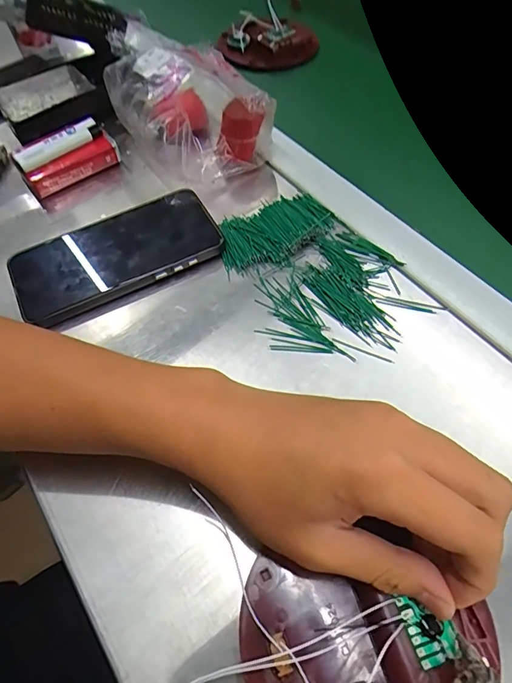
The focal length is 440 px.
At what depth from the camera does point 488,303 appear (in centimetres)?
31.9

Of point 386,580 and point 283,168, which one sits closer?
point 386,580

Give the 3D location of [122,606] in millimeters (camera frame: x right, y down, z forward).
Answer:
(-70, 139, 229)

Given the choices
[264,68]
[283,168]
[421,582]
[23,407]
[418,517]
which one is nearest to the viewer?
[418,517]

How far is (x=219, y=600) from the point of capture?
0.753 ft

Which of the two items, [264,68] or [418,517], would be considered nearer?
[418,517]

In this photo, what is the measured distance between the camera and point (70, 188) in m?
0.414

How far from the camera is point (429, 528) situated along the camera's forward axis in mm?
169

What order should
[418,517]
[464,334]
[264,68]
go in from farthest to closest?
1. [264,68]
2. [464,334]
3. [418,517]

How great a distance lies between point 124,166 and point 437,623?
432 millimetres

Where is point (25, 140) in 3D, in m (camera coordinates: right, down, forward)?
(-0.233, -0.203, 0.441)

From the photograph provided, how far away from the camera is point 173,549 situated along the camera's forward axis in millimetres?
243

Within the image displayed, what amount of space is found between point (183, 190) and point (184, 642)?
0.332 metres

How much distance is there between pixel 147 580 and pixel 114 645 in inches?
1.24

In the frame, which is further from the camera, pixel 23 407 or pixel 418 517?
pixel 23 407

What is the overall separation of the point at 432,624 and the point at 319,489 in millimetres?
92

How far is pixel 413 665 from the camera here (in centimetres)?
19.4

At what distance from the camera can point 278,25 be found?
510mm

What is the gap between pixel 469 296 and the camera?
32.4 centimetres

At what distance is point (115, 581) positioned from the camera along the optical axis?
0.235 metres

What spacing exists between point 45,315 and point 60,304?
0.013m

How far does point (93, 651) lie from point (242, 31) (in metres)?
0.639

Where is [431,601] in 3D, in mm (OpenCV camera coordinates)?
(77, 115, 192)
